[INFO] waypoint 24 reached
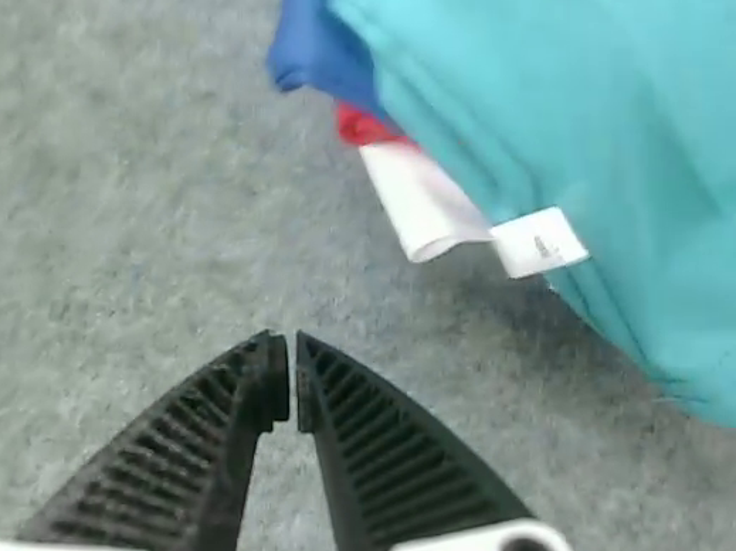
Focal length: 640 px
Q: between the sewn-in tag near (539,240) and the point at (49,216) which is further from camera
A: The point at (49,216).
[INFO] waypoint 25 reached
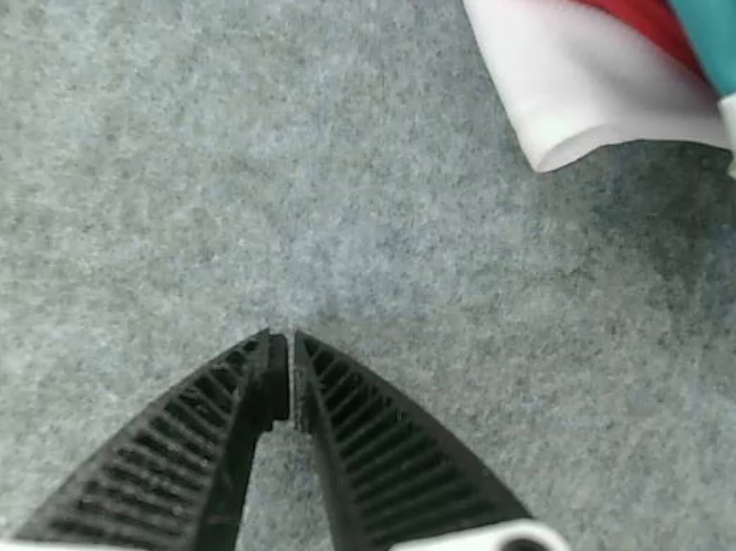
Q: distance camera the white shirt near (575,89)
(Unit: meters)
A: 0.120 m.
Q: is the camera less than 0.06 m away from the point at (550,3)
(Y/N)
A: N.
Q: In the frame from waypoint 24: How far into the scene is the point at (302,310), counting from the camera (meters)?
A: 0.197 m.
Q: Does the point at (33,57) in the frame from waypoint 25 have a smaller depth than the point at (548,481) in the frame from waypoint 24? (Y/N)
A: Y.
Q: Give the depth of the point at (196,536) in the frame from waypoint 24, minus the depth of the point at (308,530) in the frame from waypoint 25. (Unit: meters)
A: -0.054 m.
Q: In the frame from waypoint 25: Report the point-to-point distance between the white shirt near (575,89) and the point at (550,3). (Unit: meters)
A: 0.017 m.
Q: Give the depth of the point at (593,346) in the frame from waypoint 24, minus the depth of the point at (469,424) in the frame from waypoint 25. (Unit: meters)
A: 0.073 m.
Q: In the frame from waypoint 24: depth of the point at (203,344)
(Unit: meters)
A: 0.191 m.
